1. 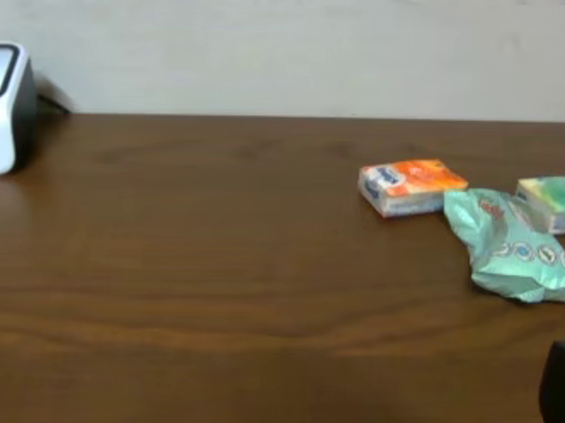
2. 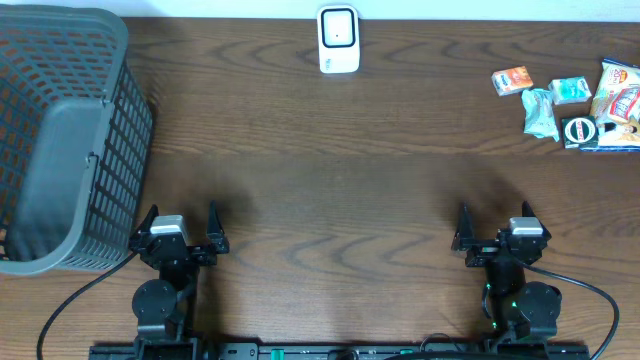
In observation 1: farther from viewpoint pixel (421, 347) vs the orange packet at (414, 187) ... The orange packet at (414, 187).
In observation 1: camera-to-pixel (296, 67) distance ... 585 millimeters.
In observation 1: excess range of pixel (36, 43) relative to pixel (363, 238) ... 130 millimeters.
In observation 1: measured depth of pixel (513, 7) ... 566 millimeters.
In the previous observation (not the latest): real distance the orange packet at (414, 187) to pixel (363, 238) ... 64 millimeters.
